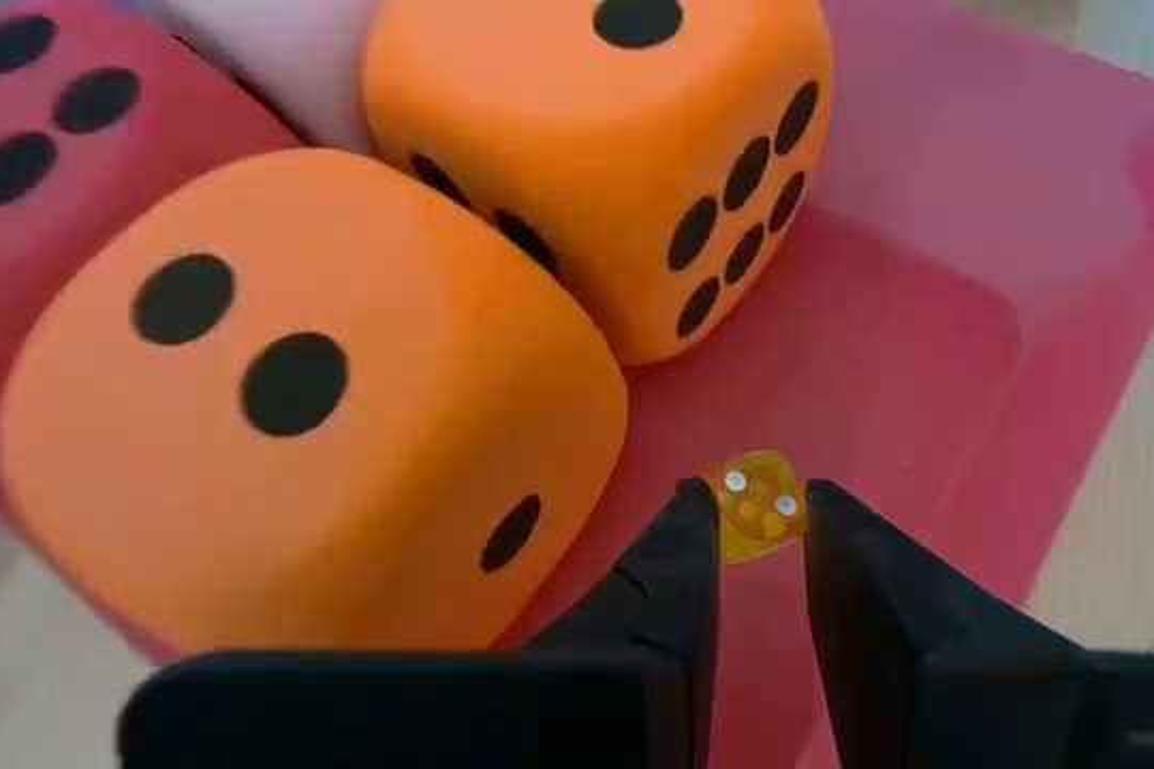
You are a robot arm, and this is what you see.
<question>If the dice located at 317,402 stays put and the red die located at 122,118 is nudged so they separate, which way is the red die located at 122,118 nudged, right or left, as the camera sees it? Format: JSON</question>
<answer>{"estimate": "left"}</answer>
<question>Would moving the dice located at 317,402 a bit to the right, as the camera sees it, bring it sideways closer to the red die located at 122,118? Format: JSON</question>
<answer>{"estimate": "no"}</answer>
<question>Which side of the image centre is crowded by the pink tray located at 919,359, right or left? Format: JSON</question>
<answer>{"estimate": "right"}</answer>
